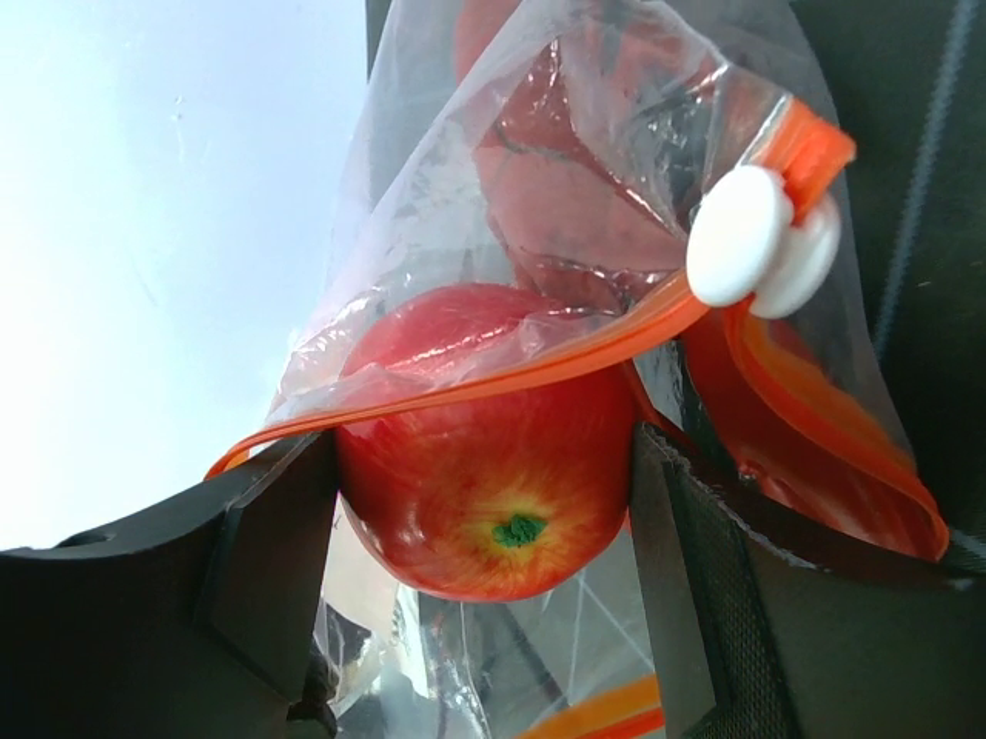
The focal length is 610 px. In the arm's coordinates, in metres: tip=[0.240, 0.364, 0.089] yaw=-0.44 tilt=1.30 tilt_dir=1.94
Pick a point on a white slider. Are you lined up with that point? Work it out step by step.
White slider: at (763, 239)
Going straight down, the gripper lands at: (712, 419)
Offset right in the picture ≈ 0.068 m
Offset up in the picture ≈ 0.046 m
Picture right, in the arm's axes = (cos(yaw), sin(yaw)) = (cos(-0.44), sin(-0.44)) = (0.905, -0.426)
Picture up, in the arm's axes = (-sin(yaw), cos(yaw)) = (0.426, 0.905)
Move = offset right × picture right + offset up × picture up = 0.068 × (0.905, -0.426) + 0.046 × (0.426, 0.905) = (0.081, 0.013) m
New position = tip + move = (0.240, 0.364) + (0.081, 0.013) = (0.321, 0.377) m
Length of the move = √(0.081² + 0.013²) = 0.082 m
Lined up (within 0.02 m)? 0.082 ≥ 0.02, so no
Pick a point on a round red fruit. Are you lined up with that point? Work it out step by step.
Round red fruit: at (486, 478)
Going straight down, the gripper lands at: (712, 419)
Offset right in the picture ≈ 0.025 m (measured in the arm's xy plane; from this camera angle, the point appears left of the landing spot)
Offset up in the picture ≈ 0.000 m
Picture right, in the arm's axes = (cos(yaw), sin(yaw)) = (cos(-0.44), sin(-0.44)) = (0.905, -0.426)
Picture up, in the arm's axes = (-sin(yaw), cos(yaw)) = (0.426, 0.905)
Move = offset right × picture right + offset up × picture up = 0.025 × (0.905, -0.426) + 0.000 × (0.426, 0.905) = (0.023, -0.011) m
New position = tip + move = (0.240, 0.364) + (0.023, -0.011) = (0.263, 0.353) m
Length of the move = √(0.023² + (-0.011)²) = 0.025 m
Lined up (within 0.02 m)? 0.025 ≥ 0.02, so no
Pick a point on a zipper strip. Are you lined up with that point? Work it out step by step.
Zipper strip: at (509, 377)
Going straight down, the gripper lands at: (712, 419)
Offset right in the picture ≈ 0.031 m (measured in the arm's xy plane; from this camera angle, the point appears left of the landing spot)
Offset up in the picture ≈ 0.021 m
Picture right, in the arm's axes = (cos(yaw), sin(yaw)) = (cos(-0.44), sin(-0.44)) = (0.905, -0.426)
Picture up, in the arm's axes = (-sin(yaw), cos(yaw)) = (0.426, 0.905)
Move = offset right × picture right + offset up × picture up = 0.031 × (0.905, -0.426) + 0.021 × (0.426, 0.905) = (0.037, 0.006) m
New position = tip + move = (0.240, 0.364) + (0.037, 0.006) = (0.277, 0.370) m
Length of the move = √(0.037² + 0.006²) = 0.037 m
Lined up (within 0.02 m)? 0.037 ≥ 0.02, so no
